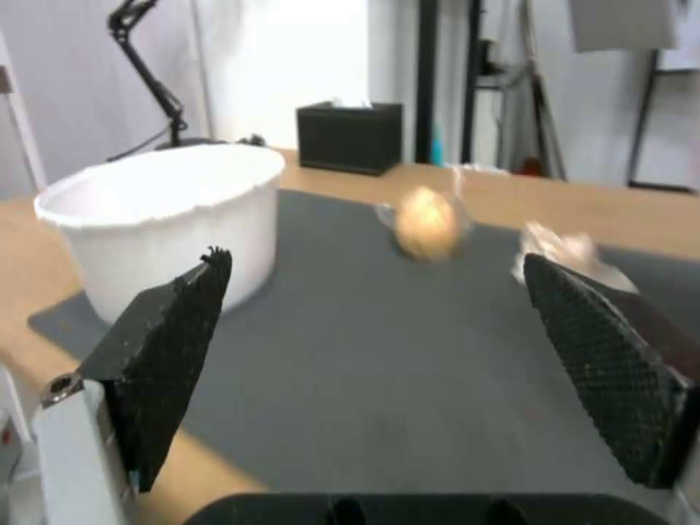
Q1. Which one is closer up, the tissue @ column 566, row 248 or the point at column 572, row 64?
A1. the tissue @ column 566, row 248

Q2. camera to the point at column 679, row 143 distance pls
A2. about 227.2 cm

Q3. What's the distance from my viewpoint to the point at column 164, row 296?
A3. about 9.1 cm

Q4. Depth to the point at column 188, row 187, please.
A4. about 46.7 cm

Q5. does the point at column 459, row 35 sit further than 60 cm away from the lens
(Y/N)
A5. Y

